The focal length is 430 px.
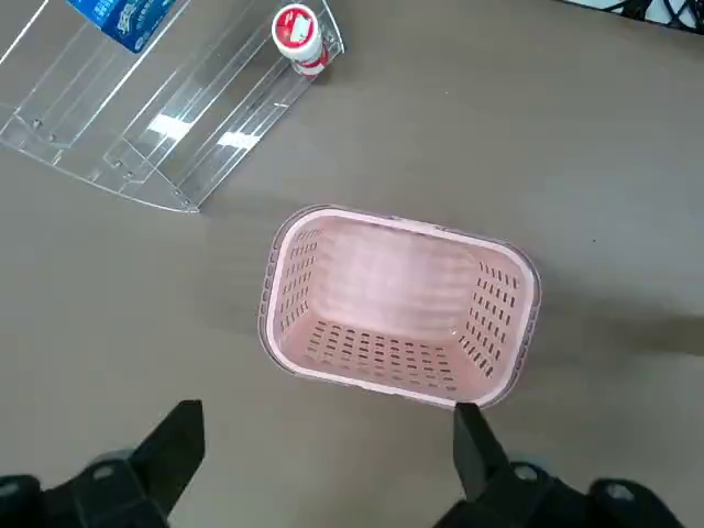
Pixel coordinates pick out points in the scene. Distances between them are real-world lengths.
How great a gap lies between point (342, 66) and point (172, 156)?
0.28 m

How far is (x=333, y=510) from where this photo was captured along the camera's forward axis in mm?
711

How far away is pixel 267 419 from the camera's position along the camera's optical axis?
690mm

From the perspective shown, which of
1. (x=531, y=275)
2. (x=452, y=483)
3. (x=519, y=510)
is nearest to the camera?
(x=519, y=510)

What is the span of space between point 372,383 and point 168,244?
38.1 cm

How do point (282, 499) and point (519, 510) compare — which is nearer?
point (519, 510)

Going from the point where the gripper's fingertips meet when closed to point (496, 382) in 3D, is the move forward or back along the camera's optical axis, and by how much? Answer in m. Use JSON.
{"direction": "forward", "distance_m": 0.333}

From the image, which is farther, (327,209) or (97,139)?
(97,139)

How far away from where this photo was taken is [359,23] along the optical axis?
1.929 feet

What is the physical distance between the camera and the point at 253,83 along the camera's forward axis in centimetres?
60.3

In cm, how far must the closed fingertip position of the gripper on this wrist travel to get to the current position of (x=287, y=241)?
32.4

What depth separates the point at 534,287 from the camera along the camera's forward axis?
1.504 feet

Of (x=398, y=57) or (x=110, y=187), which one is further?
(x=110, y=187)

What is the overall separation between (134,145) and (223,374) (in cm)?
37.3

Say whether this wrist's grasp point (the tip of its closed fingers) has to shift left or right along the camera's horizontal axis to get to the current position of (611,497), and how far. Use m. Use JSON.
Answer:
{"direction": "right", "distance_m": 0.062}

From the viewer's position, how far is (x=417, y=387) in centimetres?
50.6

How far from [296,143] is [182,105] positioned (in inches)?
6.83

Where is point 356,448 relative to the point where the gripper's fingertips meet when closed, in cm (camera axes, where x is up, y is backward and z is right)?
(-23.9, -53.5, 1.3)

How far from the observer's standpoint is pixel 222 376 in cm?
68.1

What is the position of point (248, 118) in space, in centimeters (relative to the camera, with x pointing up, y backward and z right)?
(21.9, -61.2, -15.2)

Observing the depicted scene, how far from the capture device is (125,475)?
9.6 cm

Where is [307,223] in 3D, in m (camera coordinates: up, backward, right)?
(0.050, -0.465, -0.050)

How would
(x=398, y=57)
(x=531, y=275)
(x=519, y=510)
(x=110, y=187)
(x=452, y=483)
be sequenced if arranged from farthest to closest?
(x=452, y=483) → (x=110, y=187) → (x=398, y=57) → (x=531, y=275) → (x=519, y=510)

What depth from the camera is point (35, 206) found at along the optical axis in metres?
0.65

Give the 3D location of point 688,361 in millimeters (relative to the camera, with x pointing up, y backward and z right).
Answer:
(-139, -645, 510)

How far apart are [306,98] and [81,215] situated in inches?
15.20

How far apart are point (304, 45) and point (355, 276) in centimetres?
31.5
